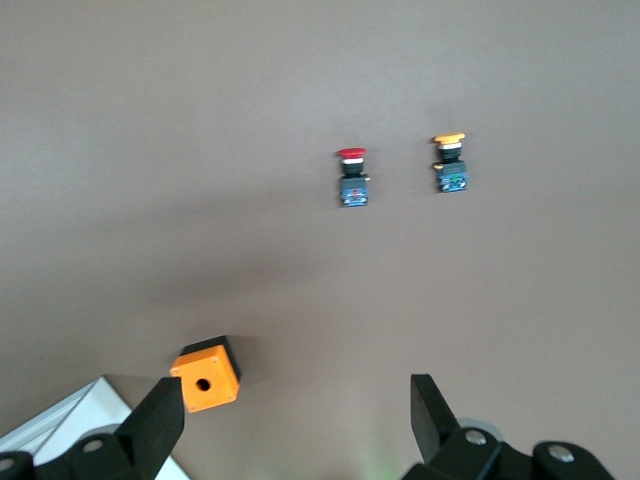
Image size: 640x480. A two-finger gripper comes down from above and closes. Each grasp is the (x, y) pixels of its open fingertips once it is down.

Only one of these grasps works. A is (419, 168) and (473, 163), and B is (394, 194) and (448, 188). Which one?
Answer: A

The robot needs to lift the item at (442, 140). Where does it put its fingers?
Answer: [[426, 166], [466, 159]]

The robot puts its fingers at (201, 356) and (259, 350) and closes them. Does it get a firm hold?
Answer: No

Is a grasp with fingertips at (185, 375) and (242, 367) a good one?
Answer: Yes

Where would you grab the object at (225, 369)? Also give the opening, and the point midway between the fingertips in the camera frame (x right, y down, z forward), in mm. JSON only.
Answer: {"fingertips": [[187, 379], [238, 364]], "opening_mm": 82, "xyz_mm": [-166, 198, 587]}

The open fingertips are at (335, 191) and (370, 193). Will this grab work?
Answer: Yes

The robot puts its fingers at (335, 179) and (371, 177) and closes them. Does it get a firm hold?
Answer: Yes

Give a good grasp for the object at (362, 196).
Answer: [[333, 177], [373, 174]]

